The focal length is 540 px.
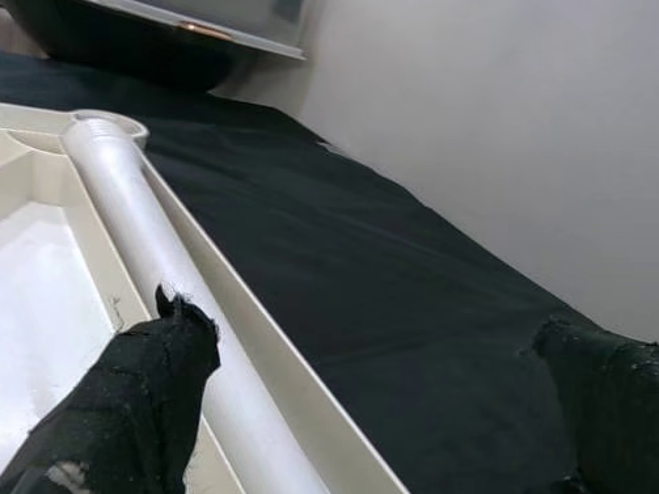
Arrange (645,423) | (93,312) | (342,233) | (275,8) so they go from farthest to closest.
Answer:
1. (275,8)
2. (342,233)
3. (93,312)
4. (645,423)

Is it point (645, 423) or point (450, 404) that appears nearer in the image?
point (645, 423)

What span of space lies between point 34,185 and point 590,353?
0.34 metres

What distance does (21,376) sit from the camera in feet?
0.68

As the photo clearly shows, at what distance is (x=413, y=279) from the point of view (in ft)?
1.43

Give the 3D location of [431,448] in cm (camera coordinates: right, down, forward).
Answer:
(5.0, 9.7, 25.3)

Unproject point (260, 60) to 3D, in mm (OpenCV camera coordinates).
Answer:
(-103, -280, 828)

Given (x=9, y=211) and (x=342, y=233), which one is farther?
(x=342, y=233)

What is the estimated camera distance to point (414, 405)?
28.3 centimetres

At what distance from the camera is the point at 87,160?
0.35 metres

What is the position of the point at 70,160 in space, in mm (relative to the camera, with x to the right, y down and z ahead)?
(-166, -55, 355)

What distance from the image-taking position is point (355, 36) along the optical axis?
0.77m

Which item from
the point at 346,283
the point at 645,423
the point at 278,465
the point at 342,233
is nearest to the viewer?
the point at 645,423

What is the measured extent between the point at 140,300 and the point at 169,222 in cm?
8.1

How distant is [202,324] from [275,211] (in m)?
0.37

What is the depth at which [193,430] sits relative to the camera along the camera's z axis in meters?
0.09

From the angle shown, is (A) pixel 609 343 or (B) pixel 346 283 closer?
(A) pixel 609 343

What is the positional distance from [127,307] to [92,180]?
0.387 feet

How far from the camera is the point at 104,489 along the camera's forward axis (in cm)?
6.3

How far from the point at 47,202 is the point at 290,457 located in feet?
0.77

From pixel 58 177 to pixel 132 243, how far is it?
8.8cm

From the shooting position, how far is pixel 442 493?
0.23 m

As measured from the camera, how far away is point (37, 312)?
24.4 centimetres
